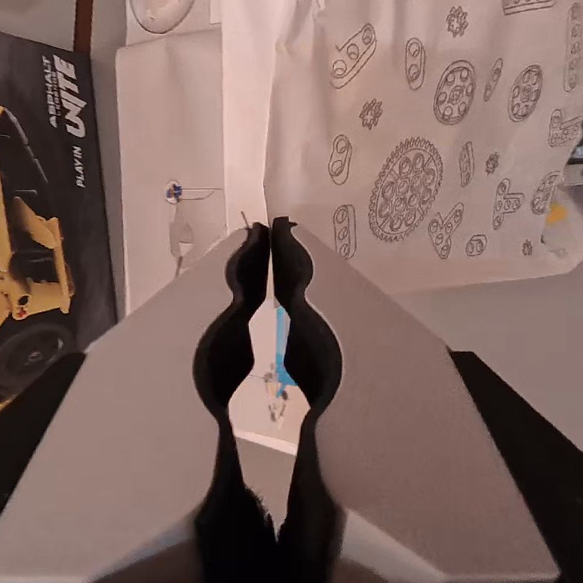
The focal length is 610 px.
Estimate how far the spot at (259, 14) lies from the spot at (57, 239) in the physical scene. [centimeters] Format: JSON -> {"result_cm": 32.3}
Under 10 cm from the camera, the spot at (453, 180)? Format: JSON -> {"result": false}
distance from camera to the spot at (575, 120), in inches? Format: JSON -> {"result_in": 8.9}
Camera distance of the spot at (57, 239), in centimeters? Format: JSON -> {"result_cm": 42.4}
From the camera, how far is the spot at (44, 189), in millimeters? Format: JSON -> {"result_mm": 419}
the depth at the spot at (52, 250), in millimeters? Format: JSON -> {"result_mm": 420}
